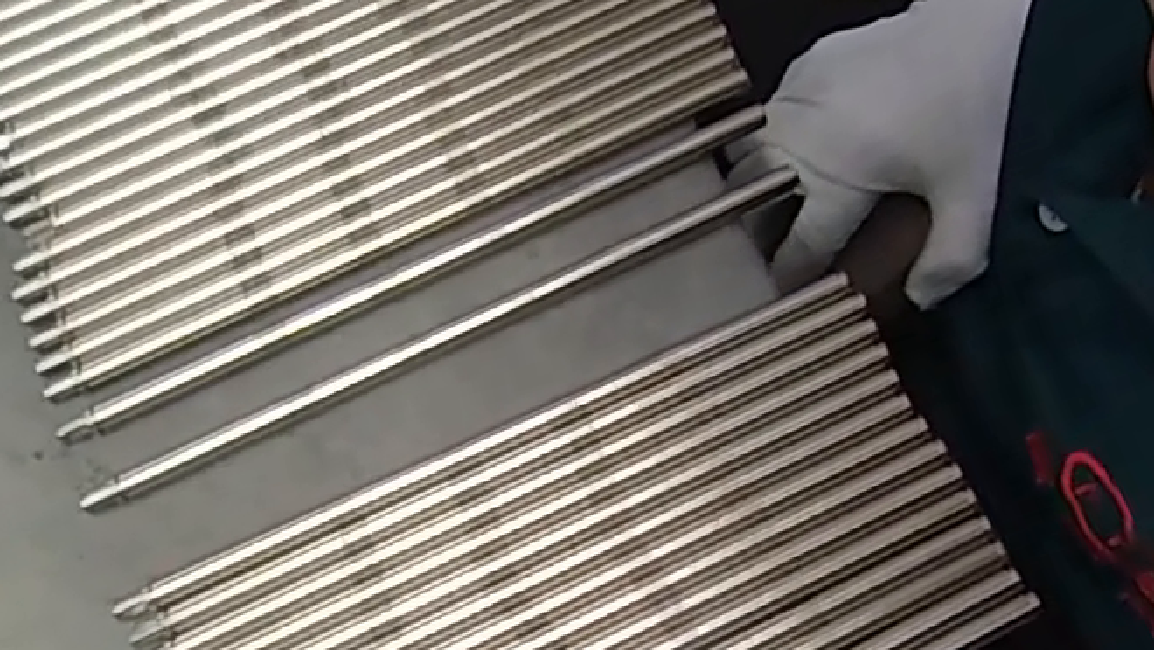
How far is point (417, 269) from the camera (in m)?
0.318
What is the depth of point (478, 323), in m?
0.312
